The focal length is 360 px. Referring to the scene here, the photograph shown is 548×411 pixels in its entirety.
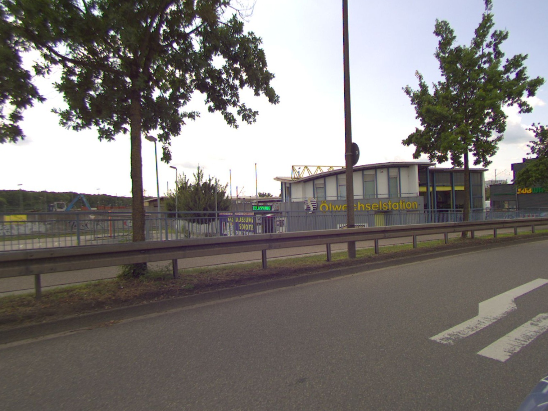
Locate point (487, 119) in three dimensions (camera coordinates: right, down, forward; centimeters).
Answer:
(847, -327, 1437)

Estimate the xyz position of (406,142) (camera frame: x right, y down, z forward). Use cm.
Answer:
(561, -257, 1525)

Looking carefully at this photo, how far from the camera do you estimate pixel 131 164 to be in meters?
6.03

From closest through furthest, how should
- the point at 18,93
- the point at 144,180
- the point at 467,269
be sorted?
the point at 18,93, the point at 144,180, the point at 467,269

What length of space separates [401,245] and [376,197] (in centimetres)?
2007

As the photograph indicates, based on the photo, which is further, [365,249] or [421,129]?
[421,129]

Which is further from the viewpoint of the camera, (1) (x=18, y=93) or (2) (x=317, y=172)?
(2) (x=317, y=172)

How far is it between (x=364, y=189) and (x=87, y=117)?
28688 mm

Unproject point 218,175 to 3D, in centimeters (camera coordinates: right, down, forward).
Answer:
(-495, -259, 3195)

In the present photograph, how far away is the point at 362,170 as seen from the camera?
3251 centimetres

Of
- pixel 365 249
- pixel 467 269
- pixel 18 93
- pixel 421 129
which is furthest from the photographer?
pixel 421 129

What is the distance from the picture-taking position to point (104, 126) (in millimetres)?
5523

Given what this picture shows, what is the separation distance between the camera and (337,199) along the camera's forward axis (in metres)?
31.8

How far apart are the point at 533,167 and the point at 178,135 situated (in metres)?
21.5

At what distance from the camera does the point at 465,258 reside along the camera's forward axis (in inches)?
386

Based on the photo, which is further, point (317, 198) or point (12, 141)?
point (317, 198)

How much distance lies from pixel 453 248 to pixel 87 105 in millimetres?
10289

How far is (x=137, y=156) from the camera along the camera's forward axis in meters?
5.97

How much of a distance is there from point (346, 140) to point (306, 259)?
3111 millimetres

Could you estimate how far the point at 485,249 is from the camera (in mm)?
11701

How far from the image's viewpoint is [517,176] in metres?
21.9

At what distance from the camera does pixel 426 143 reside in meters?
13.9

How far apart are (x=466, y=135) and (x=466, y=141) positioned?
130 centimetres
